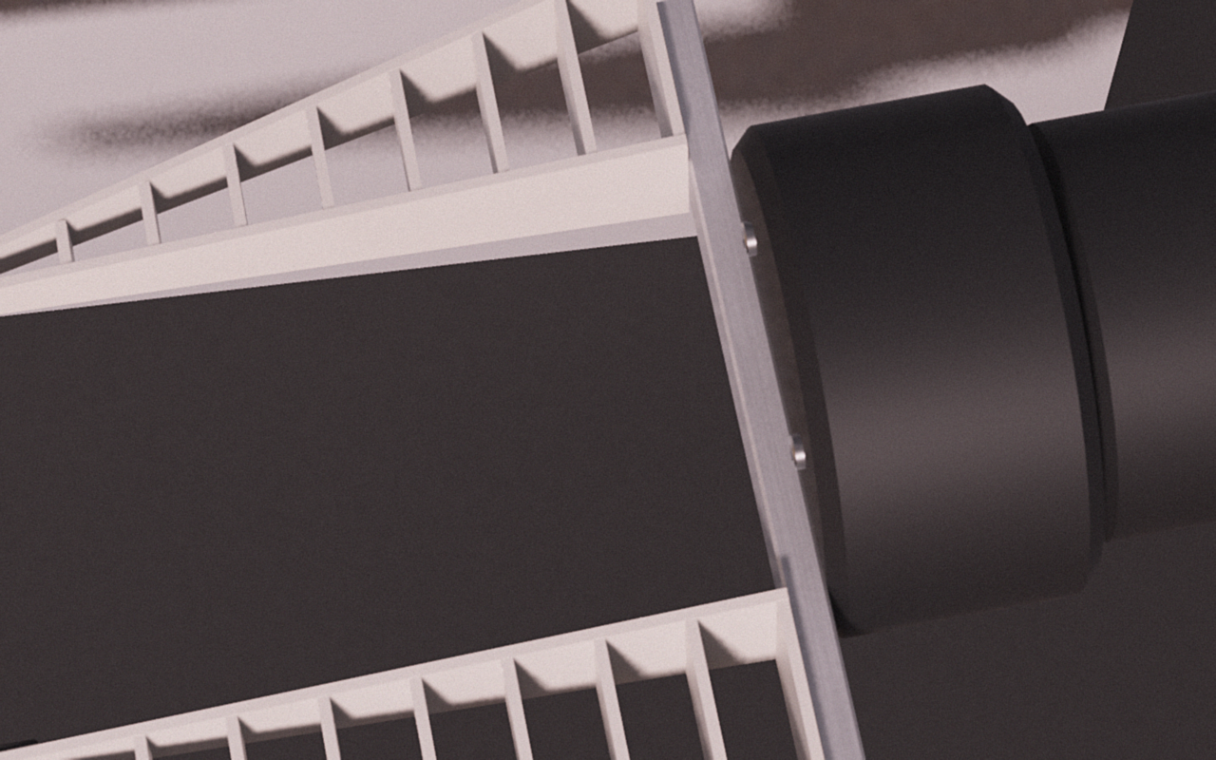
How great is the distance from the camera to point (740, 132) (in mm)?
846

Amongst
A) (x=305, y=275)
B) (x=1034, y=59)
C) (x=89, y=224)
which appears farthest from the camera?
(x=305, y=275)

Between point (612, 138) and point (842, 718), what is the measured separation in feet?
0.73

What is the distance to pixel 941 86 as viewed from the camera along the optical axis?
838 millimetres

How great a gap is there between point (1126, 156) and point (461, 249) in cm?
25.2

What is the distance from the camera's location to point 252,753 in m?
0.86

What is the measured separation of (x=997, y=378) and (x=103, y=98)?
0.22m

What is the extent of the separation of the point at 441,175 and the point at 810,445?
0.736 ft

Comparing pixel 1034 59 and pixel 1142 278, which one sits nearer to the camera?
pixel 1142 278

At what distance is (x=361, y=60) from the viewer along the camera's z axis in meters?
0.80

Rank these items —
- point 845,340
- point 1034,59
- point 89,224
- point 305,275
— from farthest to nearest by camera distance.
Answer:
1. point 305,275
2. point 1034,59
3. point 89,224
4. point 845,340

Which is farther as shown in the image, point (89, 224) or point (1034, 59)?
point (1034, 59)

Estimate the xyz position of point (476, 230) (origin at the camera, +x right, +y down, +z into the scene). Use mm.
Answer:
(-19, -22, 686)

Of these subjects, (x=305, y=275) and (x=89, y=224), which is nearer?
(x=89, y=224)

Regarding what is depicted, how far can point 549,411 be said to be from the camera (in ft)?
2.89

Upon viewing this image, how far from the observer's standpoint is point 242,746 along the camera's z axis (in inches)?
25.38

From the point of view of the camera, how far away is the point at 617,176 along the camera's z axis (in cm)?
67.9

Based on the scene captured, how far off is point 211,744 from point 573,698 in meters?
0.21

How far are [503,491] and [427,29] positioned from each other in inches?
4.69

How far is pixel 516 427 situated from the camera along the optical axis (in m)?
0.88

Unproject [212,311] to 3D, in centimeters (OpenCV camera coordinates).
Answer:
(-7.5, -1.3, 88.6)

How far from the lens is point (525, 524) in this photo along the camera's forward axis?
34.33 inches

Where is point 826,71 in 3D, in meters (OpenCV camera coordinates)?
(0.039, -0.054, 0.825)
